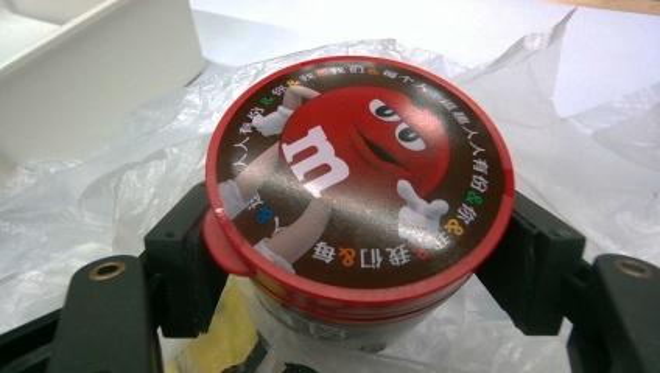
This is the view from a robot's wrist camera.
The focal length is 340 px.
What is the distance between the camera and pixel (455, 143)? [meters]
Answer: Pixel (455, 143) sits about 0.078 m away.
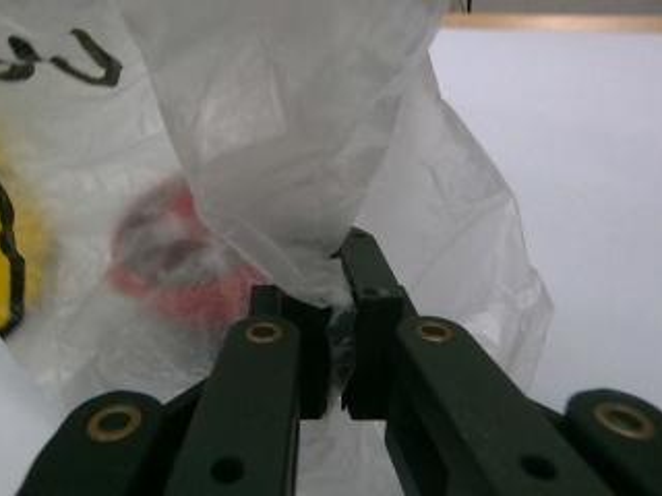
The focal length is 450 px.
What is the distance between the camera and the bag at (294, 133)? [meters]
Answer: The bag at (294, 133) sits about 0.090 m away.
